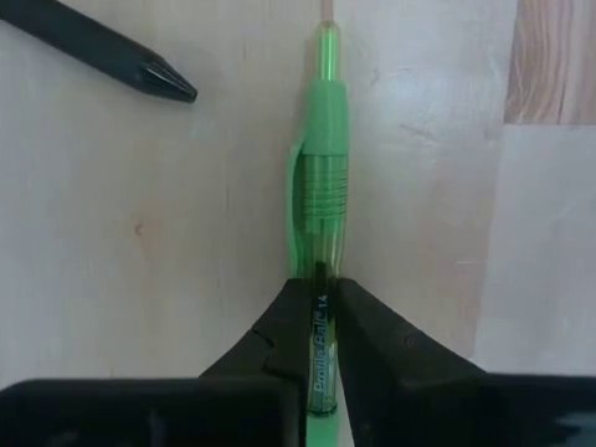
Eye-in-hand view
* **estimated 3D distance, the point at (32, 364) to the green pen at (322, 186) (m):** 0.09
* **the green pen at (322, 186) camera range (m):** 0.10
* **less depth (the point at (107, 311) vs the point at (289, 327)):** point at (289, 327)
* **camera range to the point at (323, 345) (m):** 0.10
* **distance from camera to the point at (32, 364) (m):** 0.11
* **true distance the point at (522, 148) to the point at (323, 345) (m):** 0.07
